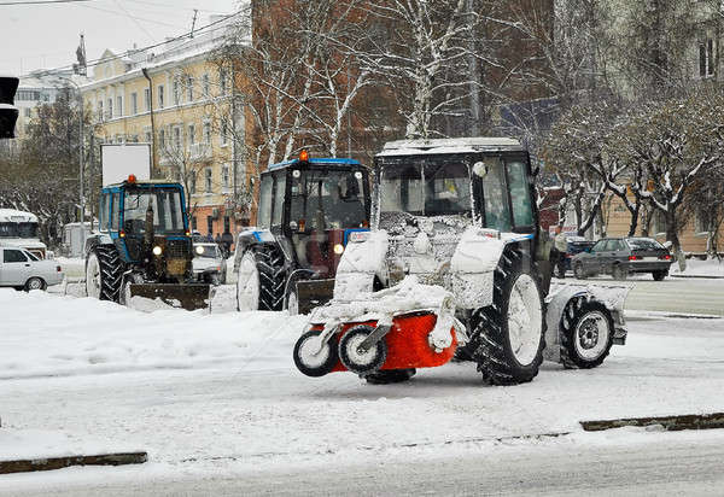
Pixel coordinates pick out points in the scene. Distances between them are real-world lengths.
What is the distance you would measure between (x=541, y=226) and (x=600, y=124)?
3150 centimetres

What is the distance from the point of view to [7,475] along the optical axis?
27.4ft

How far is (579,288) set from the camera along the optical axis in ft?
45.0

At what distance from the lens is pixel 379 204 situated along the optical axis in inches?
520

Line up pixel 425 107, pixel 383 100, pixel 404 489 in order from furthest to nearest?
1. pixel 383 100
2. pixel 425 107
3. pixel 404 489

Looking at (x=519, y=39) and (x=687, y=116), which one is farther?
(x=519, y=39)

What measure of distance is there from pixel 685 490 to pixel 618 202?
52699 millimetres

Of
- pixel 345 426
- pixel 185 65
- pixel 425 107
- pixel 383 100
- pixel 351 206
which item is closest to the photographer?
pixel 345 426

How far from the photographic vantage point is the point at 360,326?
11.3 meters

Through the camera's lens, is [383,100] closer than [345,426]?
No

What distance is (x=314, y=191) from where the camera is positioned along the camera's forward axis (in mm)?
20750

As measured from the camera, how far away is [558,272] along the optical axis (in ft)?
146

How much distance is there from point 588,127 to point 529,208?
32.0 meters

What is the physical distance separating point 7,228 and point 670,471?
134ft

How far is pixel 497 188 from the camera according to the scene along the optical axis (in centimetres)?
1323

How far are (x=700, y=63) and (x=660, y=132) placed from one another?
13085 mm

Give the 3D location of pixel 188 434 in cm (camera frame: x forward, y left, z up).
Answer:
(959, 134, -144)

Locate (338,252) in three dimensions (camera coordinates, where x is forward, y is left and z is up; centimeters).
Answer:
(2022, 38, -7)

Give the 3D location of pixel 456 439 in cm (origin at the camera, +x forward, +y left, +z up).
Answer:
(927, -71, -143)

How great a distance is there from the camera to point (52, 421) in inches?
411

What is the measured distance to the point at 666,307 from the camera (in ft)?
83.0

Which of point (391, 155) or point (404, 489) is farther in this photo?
point (391, 155)

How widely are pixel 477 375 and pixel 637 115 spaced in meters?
32.4
